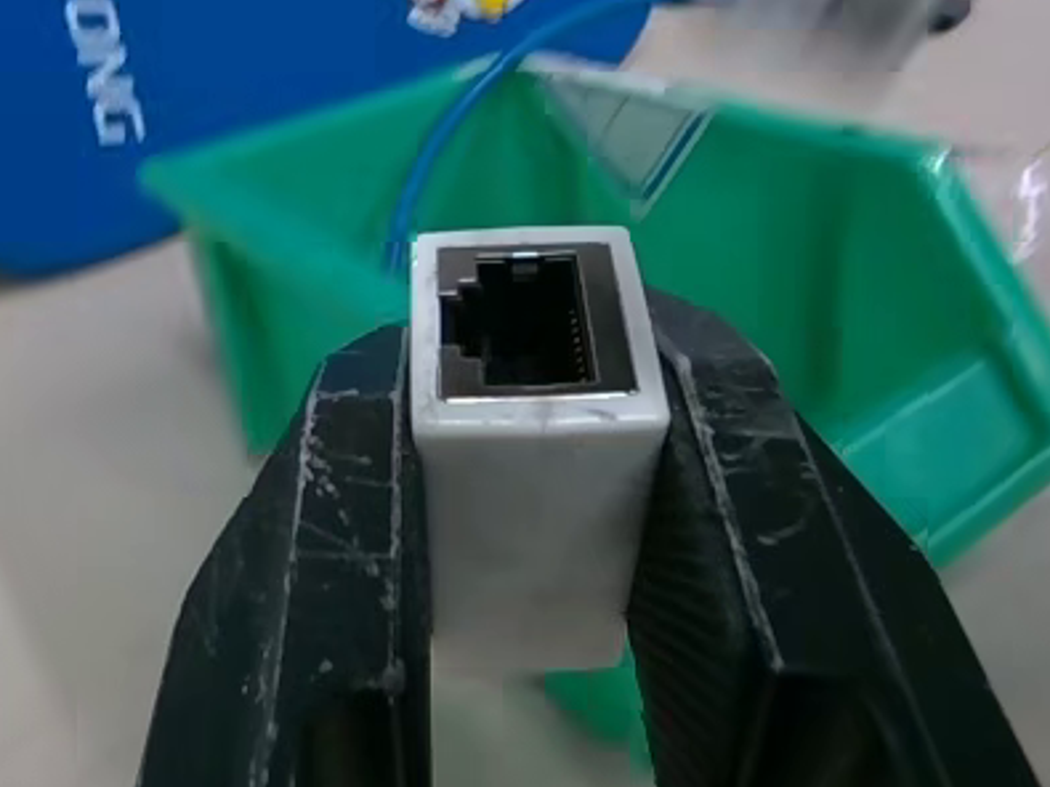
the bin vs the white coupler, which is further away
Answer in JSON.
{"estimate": "bin"}
